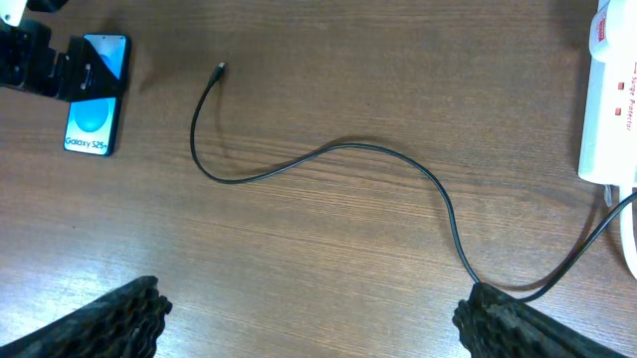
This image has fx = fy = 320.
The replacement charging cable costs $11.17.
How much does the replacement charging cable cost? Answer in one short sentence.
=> The replacement charging cable costs $11.17.
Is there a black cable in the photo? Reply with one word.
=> Yes
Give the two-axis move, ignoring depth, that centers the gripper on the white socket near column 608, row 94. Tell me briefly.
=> 25.3 centimeters to the right and 2.1 centimeters up should do it.
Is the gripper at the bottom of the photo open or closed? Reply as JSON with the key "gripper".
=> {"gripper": "open"}
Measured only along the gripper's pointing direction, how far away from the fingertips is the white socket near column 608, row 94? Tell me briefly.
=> Approximately 21.3 centimeters.
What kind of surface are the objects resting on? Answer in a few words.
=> A brown wood-grain surface
